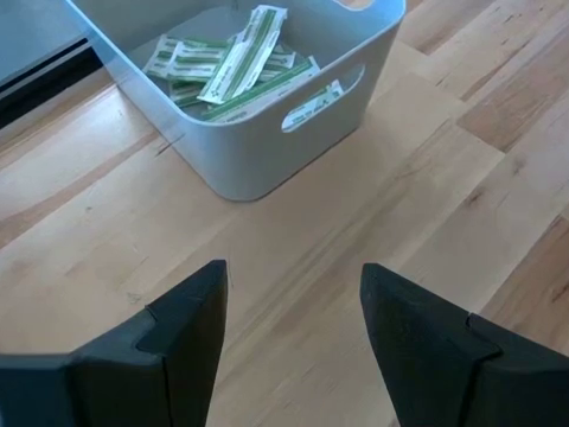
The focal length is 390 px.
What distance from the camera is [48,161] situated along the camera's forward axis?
0.866 ft

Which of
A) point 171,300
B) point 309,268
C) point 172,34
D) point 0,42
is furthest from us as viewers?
point 0,42

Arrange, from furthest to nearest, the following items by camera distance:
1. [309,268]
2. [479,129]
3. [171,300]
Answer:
1. [479,129]
2. [309,268]
3. [171,300]

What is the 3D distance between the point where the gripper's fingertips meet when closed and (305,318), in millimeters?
104

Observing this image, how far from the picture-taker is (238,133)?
176mm

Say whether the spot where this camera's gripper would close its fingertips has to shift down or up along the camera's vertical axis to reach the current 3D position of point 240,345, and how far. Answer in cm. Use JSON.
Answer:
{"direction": "down", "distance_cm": 5.0}

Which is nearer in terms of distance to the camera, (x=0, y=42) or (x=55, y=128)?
(x=55, y=128)

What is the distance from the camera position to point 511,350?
0.062 m

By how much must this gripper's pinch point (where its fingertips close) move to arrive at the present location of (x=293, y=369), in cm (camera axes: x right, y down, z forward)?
(0.0, 5.9, 8.5)

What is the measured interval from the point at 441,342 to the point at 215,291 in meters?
0.047

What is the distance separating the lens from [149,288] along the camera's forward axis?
217 mm

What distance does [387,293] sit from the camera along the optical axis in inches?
3.46

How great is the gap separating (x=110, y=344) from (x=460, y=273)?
202mm

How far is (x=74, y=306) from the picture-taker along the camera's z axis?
21.2cm

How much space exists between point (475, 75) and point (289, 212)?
181mm

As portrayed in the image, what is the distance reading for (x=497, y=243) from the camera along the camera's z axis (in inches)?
8.89

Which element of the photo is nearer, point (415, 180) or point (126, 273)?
point (126, 273)

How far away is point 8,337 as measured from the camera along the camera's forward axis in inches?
8.03

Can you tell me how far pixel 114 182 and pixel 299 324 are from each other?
155 mm

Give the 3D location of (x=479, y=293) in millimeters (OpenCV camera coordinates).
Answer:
(105, 43, 212)

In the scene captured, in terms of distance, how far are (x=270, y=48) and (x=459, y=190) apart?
0.518 feet

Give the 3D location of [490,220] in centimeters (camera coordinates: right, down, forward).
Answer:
(12.2, 0.4, 23.4)

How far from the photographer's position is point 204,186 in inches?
9.86

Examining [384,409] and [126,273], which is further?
[126,273]

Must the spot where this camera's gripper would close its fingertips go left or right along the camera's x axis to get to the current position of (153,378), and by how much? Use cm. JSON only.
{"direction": "left", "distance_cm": 2.2}

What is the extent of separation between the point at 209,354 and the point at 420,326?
1.71 inches

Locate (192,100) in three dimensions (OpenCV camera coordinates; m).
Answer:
(-0.066, -0.081, 0.273)
